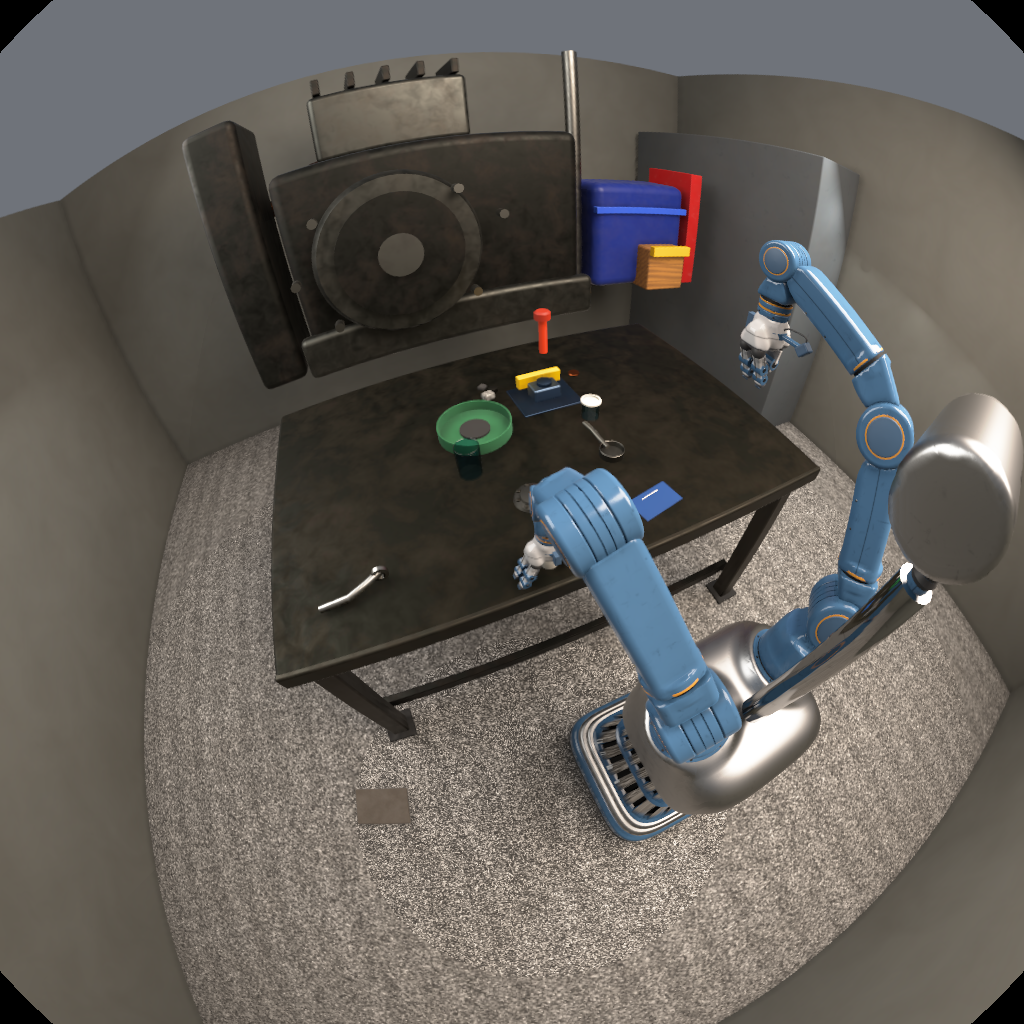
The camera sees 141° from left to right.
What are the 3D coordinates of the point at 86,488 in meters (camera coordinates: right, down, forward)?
(-2.421, -0.134, 1.463)

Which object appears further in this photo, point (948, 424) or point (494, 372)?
point (494, 372)

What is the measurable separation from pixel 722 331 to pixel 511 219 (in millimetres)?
1749

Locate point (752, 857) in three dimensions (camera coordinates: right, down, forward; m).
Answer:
(0.911, 1.309, 0.990)

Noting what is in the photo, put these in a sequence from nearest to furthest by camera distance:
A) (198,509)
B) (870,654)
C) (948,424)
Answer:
(948,424)
(870,654)
(198,509)

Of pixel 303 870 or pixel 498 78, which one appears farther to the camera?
pixel 498 78

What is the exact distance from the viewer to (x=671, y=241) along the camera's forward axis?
6.733ft

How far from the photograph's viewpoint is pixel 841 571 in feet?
1.74

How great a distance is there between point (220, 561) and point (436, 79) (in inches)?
110.42

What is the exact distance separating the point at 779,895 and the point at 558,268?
113.31 inches

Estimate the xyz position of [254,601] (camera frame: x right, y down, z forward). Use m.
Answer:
(-1.388, 0.482, 1.903)

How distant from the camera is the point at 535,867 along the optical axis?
109.6 centimetres

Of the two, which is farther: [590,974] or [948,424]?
[590,974]

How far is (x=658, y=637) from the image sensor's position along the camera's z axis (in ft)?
1.44

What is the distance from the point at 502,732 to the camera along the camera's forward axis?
4.792 feet

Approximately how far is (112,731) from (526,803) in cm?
200.3

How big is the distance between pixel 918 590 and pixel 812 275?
17.97 inches

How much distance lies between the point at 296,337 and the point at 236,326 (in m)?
1.34

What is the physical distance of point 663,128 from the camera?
7.086 feet

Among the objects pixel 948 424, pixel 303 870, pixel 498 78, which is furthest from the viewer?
pixel 498 78

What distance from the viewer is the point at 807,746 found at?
57.8cm

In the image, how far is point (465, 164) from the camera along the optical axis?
4.070ft

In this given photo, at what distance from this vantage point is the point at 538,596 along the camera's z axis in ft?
3.00
